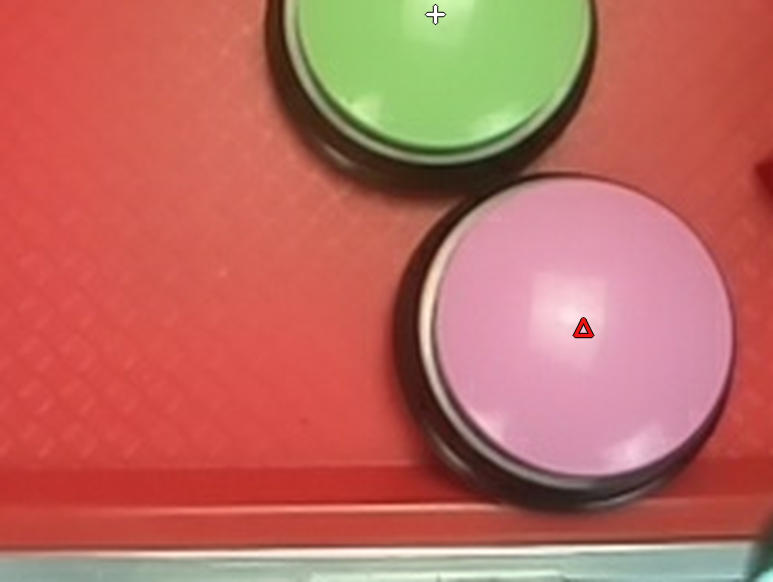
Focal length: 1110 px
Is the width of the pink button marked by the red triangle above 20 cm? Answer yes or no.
no
